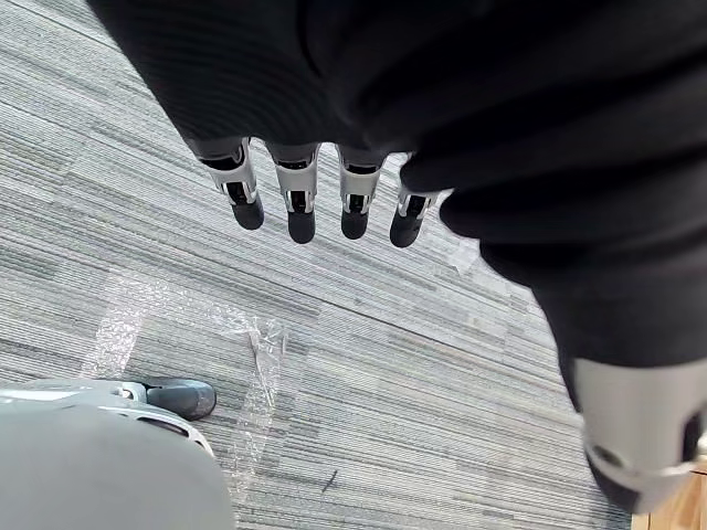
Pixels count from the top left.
Could you check which is nearer to the camera, the point at <534, 330> or the point at <316, 109>? Answer: point at <316, 109>
Range to the point at <283, 160> (cm)? Number only. Answer: 12.4
Give me the depth of the point at <343, 272>. Use cm. Number only. Answer: 64.2
The point at <422, 481>: more than 100cm from the lens or not? Reply YES or NO. Answer: NO
How far away from the viewer does the point at <327, 161> sit (cm)? Number only. Answer: 66.2
Distance between the point at <422, 481> and the point at <343, 272> please
Use cm. Number only. Answer: 42.8
Find the depth of the point at <310, 182>. Use cm. Number only. Answer: 14.9
